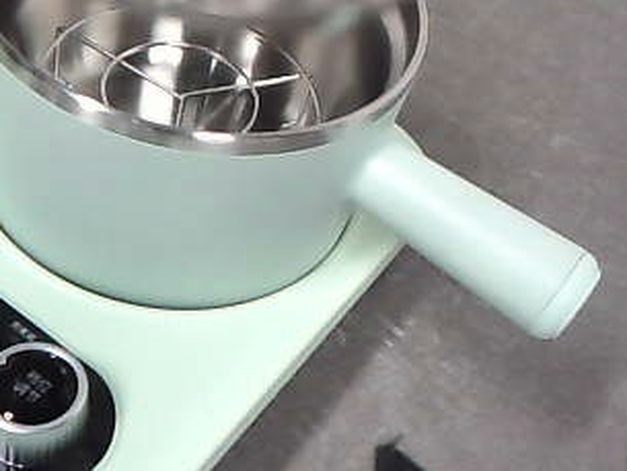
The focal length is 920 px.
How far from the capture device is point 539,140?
0.531 meters

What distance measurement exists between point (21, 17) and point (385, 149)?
0.448 feet

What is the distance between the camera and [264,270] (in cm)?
32.8

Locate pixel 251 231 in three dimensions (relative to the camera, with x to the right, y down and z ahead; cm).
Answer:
(-2.0, -0.1, 30.3)

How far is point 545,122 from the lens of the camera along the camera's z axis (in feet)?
1.784

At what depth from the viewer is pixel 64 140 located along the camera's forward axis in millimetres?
276

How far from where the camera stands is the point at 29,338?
0.989ft

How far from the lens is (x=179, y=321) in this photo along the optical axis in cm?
32.5

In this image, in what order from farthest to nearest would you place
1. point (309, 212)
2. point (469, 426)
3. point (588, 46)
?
point (588, 46) > point (469, 426) > point (309, 212)

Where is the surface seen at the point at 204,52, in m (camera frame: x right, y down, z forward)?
(-0.044, -0.073, 0.370)

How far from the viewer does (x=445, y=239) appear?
304 mm

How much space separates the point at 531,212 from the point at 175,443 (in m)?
0.263

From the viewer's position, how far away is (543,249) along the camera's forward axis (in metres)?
0.297

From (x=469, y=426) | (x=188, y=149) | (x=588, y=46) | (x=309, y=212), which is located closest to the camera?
(x=188, y=149)

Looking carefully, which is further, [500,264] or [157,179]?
[500,264]

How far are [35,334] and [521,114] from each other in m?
0.334

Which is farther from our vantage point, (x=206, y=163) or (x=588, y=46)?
(x=588, y=46)

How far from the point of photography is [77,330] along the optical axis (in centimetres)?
31.1

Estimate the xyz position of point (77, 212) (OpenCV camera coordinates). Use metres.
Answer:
(-0.077, -0.007, 0.298)

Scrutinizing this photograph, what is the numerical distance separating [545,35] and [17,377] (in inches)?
17.18

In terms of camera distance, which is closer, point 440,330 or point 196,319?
point 196,319

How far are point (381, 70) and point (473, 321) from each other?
0.153 m

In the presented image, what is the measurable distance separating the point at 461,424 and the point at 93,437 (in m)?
0.171
